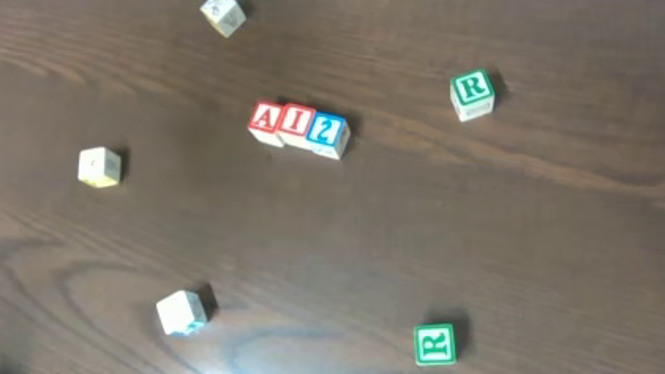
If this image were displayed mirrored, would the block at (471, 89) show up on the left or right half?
left
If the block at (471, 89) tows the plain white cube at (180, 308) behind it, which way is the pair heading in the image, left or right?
right
